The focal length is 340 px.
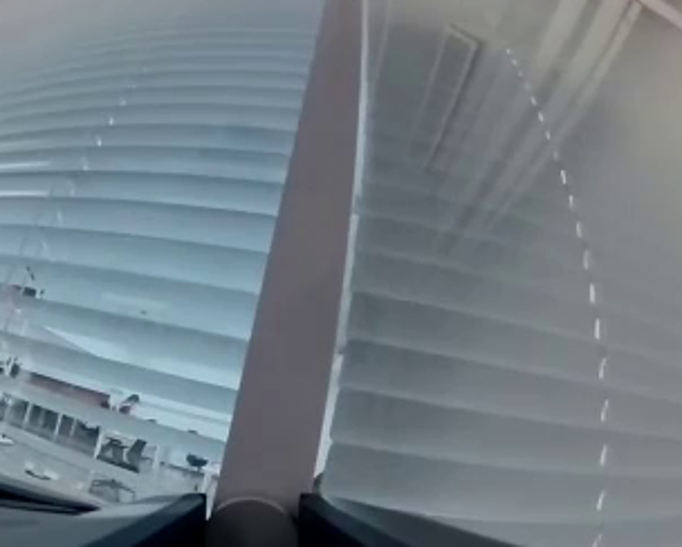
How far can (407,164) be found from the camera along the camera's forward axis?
22.1cm

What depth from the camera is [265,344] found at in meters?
0.107

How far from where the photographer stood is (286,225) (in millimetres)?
124

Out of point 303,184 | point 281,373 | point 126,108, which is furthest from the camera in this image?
point 126,108

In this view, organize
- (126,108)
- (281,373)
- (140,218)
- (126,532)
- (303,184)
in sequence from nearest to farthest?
(126,532)
(281,373)
(303,184)
(140,218)
(126,108)

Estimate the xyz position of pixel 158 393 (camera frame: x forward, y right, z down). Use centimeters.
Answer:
(13.4, -8.3, 5.5)

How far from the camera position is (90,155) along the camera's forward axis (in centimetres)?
19.9

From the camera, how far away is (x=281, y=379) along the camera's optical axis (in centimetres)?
10.4

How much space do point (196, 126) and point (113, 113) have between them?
80mm

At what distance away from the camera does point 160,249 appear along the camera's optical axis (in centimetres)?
17.0

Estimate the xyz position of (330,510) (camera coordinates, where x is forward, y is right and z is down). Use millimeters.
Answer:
(79, 0, 64)

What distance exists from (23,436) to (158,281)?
11.0 centimetres

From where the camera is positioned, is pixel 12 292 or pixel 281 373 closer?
pixel 281 373

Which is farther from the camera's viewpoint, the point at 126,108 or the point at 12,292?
the point at 126,108

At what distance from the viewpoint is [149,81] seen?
24.7 cm

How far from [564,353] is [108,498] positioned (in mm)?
244

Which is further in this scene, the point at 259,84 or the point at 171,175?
the point at 259,84

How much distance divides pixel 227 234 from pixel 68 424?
13.2cm

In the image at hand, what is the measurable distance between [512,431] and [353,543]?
0.120 m

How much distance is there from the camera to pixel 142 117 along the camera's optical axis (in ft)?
0.732

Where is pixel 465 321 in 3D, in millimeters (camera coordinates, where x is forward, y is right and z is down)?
(175, 64, 23)

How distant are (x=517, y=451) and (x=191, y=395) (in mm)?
158

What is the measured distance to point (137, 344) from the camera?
0.468ft
